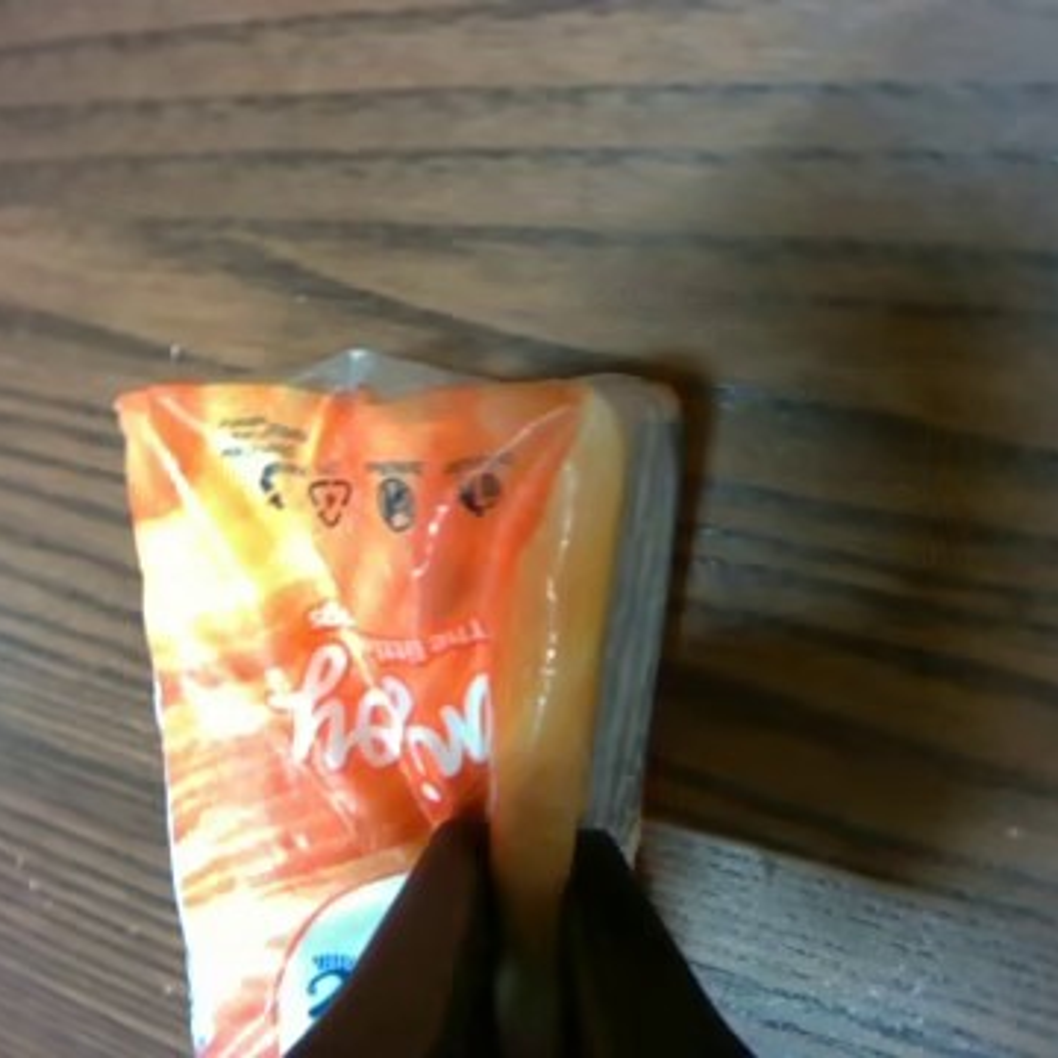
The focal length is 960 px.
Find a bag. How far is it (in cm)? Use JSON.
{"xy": [407, 515], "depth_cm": 9.2}
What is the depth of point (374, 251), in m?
0.10
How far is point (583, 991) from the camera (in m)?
0.06
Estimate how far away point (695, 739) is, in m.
0.10
